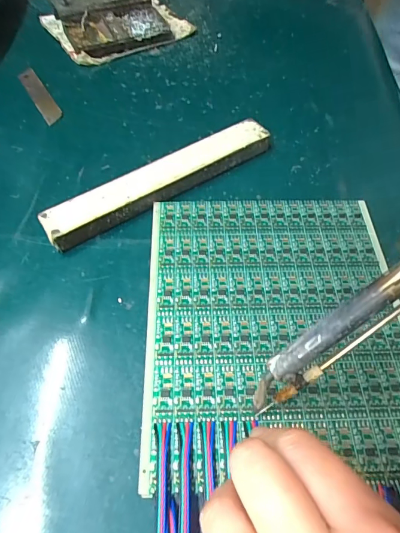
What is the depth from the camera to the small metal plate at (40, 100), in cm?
37.8
